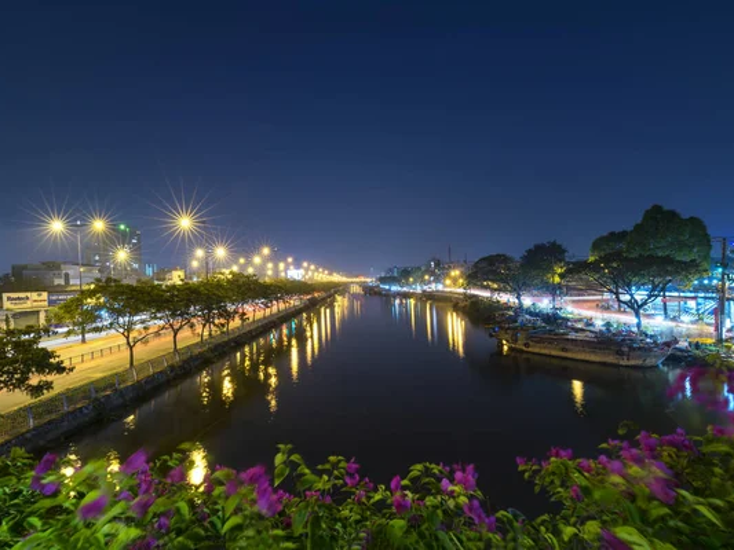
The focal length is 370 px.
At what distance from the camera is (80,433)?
16.6 meters

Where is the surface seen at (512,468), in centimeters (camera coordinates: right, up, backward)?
(559, -743, -1399)

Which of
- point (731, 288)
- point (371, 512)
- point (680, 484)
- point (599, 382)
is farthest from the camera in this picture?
point (731, 288)

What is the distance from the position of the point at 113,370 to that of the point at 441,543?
26283 millimetres

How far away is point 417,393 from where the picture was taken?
23520 millimetres

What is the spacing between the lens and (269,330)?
49.1 m

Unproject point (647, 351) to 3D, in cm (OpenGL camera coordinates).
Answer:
(2061, -565, -2662)

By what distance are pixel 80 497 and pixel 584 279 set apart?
4716 cm

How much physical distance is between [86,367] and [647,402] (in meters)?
33.6

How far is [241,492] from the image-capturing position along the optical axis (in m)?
2.10

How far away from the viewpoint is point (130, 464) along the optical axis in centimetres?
240

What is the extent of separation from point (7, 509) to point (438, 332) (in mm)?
49755

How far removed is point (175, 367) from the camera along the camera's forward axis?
2560 cm

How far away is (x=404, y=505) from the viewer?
247 cm

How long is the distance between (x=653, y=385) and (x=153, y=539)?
29385 mm

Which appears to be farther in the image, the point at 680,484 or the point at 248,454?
the point at 248,454

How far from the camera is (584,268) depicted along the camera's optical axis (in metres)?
35.9

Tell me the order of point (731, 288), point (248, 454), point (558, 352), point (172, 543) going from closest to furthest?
point (172, 543), point (248, 454), point (558, 352), point (731, 288)

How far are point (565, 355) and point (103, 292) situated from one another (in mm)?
34237

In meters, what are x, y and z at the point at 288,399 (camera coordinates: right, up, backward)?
(-4.77, -7.61, -22.51)

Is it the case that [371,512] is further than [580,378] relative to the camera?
No

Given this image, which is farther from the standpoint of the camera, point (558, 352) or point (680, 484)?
point (558, 352)

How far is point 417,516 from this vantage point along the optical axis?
2.54 meters
